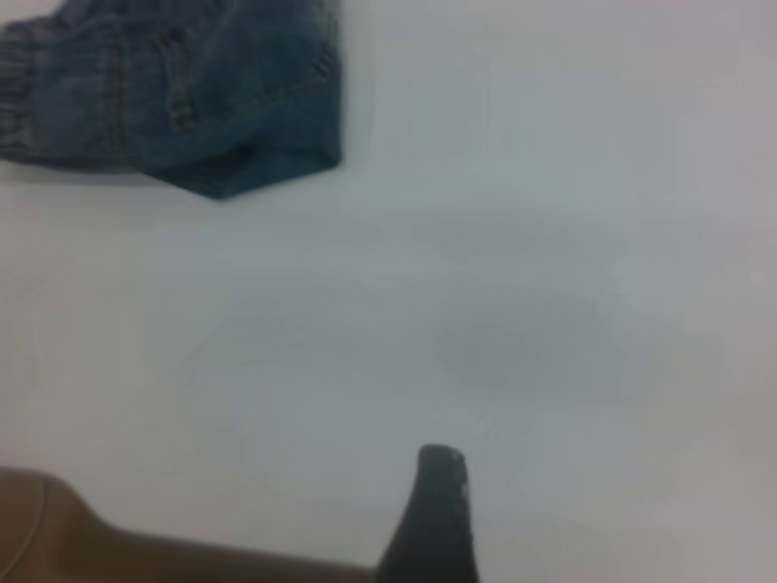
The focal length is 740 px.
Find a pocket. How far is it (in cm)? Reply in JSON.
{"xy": [238, 55], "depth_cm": 53.2}
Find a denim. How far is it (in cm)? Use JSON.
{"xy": [206, 96], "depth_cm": 51.9}
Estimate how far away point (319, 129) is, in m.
0.524
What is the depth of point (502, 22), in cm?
58.7
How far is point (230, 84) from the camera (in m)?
0.521
